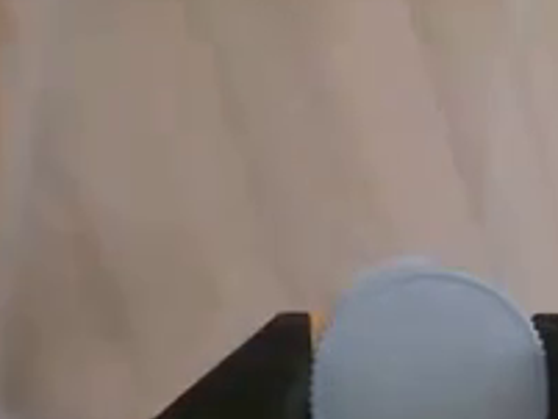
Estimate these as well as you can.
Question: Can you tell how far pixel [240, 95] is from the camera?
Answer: I'd estimate 21.3 centimeters.

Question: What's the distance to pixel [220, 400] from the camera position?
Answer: Somewhere near 8.0 centimeters.

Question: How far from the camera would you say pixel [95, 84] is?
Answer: It's roughly 20.2 centimeters from the lens.

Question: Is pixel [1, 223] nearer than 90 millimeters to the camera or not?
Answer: No.

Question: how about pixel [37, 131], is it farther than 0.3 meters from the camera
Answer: No.

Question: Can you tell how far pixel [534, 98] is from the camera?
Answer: Roughly 24.5 centimeters from the viewpoint.

